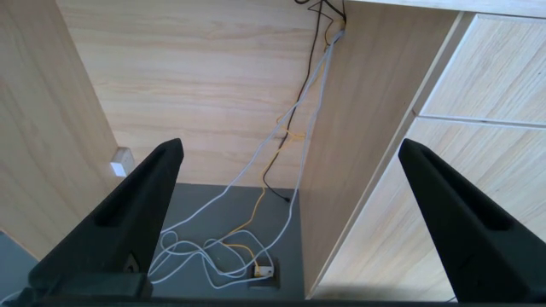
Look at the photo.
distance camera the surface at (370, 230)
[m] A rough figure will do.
0.57
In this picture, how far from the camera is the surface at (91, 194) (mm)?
930
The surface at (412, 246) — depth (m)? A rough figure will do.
0.61
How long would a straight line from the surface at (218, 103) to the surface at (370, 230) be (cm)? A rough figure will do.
61
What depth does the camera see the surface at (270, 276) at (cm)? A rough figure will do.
101
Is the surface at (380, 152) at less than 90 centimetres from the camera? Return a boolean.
True
